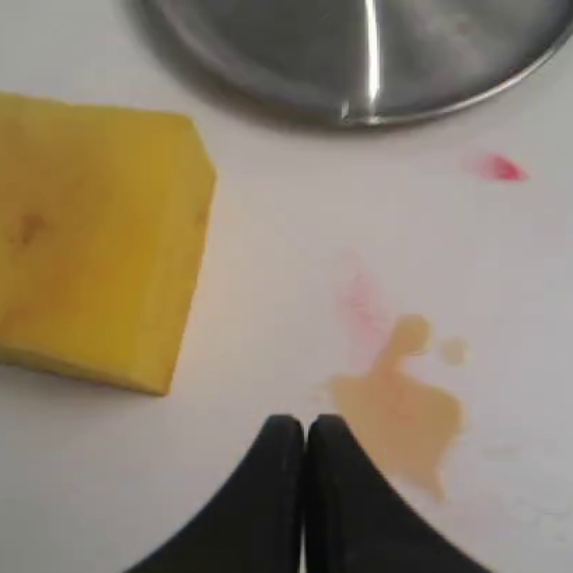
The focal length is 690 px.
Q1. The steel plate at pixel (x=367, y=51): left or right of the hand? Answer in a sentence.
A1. Relative to the end effector, the steel plate falls on the right.

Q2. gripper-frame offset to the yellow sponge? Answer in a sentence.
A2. Measured from the fingertips in the gripper frame, the yellow sponge lies 9.3 centimetres left, 0.3 centimetres up and 16.9 centimetres forward.

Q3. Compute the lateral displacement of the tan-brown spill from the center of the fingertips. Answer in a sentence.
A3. The off-center distance of the tan-brown spill from the gripper centerline is 5.0 centimetres right.

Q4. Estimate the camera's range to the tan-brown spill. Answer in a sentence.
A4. The tan-brown spill appears at a camera distance of 31.9 centimetres.

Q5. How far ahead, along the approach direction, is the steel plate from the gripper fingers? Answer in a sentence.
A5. The fingertips would draw even with the steel plate after a forward move of 29.3 centimetres.

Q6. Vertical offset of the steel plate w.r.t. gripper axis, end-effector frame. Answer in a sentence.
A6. In the tool frame, the up-or-down offset from the tool line to the steel plate is 7.3 centimetres up.

